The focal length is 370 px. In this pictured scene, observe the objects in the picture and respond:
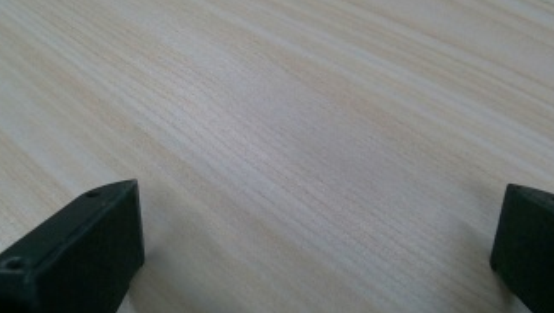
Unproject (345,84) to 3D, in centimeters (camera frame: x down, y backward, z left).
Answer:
(-2.5, -12.7, -2.4)

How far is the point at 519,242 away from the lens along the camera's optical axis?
77 mm

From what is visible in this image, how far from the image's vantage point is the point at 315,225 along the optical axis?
10.3 cm

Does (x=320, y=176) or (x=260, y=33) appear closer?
(x=320, y=176)

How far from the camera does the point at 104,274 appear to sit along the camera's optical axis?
0.218 feet

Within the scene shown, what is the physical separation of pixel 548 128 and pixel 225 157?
0.341 feet

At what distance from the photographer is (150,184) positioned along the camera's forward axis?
109mm

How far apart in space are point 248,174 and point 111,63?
6.7cm

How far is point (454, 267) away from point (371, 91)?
6.1 cm

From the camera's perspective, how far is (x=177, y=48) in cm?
13.5

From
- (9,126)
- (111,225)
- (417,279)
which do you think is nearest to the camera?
(111,225)

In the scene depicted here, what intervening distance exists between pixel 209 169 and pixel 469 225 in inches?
3.02

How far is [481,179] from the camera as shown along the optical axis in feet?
0.359

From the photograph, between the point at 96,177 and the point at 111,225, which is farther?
the point at 96,177

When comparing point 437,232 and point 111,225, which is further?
point 437,232

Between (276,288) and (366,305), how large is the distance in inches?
0.92

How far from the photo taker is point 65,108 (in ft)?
0.403

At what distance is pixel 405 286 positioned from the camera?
0.095 metres

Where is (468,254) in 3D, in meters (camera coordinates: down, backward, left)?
(0.027, -0.099, -0.052)

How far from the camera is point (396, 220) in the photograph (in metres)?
0.104

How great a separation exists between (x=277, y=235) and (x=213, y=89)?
2.18 inches

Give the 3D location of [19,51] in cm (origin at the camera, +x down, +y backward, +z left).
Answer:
(-3.8, -13.5, 9.4)

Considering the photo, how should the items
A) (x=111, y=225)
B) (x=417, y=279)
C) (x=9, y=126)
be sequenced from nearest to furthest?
1. (x=111, y=225)
2. (x=417, y=279)
3. (x=9, y=126)
